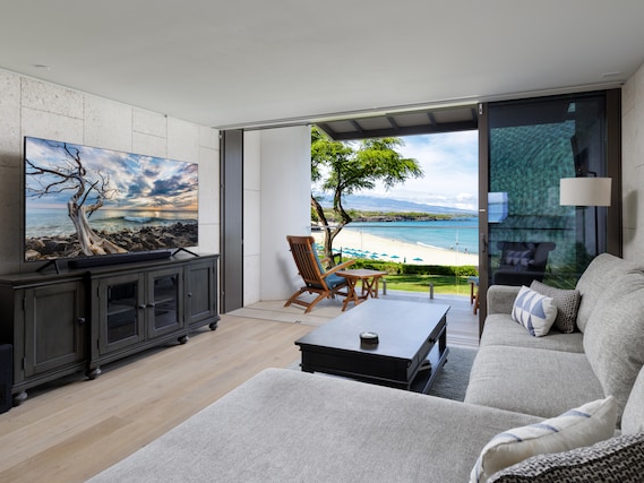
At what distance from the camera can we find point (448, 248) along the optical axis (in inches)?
275

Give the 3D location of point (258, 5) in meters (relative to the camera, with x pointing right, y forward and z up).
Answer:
(-0.33, 2.14, 1.22)

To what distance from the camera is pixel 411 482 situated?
1.08 m

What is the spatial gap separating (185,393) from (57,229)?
157 centimetres

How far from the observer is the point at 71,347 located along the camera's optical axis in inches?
120

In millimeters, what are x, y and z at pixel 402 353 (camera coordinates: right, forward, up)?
(461, 2337, -641)

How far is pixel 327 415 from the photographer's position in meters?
1.45

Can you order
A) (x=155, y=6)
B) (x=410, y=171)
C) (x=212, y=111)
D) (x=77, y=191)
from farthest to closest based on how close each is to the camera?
1. (x=410, y=171)
2. (x=212, y=111)
3. (x=77, y=191)
4. (x=155, y=6)

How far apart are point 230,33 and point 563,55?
221 centimetres

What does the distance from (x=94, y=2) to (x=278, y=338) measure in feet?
9.94

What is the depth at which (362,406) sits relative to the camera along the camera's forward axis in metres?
1.51

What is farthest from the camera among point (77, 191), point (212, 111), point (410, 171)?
point (410, 171)

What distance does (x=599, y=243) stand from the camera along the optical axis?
3.47 m

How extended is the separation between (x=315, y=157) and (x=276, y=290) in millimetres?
3622

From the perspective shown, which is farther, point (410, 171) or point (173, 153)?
point (410, 171)

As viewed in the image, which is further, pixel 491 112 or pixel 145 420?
pixel 491 112

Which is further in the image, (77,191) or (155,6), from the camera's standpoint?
(77,191)

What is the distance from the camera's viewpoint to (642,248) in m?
2.95

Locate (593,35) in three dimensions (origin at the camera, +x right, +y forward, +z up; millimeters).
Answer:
(1648, 2436, 1249)

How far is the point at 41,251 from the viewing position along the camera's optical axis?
3.07 m

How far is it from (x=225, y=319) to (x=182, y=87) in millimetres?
2628

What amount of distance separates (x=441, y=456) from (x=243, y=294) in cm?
458

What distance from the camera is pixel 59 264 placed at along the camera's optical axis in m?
3.42
